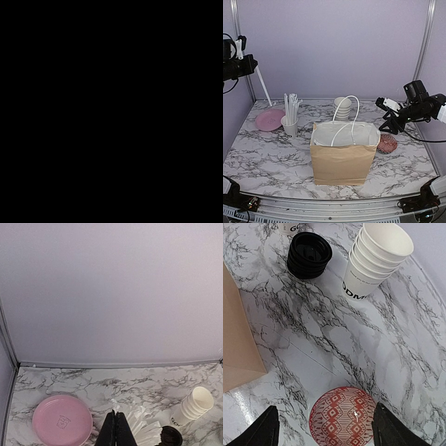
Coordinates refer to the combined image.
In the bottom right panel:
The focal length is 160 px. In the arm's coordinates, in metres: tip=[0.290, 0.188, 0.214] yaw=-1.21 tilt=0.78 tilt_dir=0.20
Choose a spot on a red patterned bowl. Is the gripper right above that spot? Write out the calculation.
Red patterned bowl: at (342, 418)
Going straight down, the gripper lands at: (308, 394)
Gap right in the picture ≈ 0.062 m
Gap up in the picture ≈ -0.049 m
Picture right, in the arm's axes = (cos(yaw), sin(yaw)) = (cos(-1.21), sin(-1.21)) = (0.353, -0.936)
Picture up, in the arm's axes = (-sin(yaw), cos(yaw)) = (0.936, 0.353)
Move = gap right * picture right + gap up * picture up = 0.062 * (0.353, -0.936) + (-0.049) * (0.936, 0.353) = (-0.024, -0.075) m
New position = tip + move = (0.290, 0.188) + (-0.024, -0.075) = (0.266, 0.113) m
Distance to move = sqrt((-0.024)^2 + (-0.075)^2) = 0.079 m
Lined up (within 0.02 m)? 0.079 >= 0.02, so no
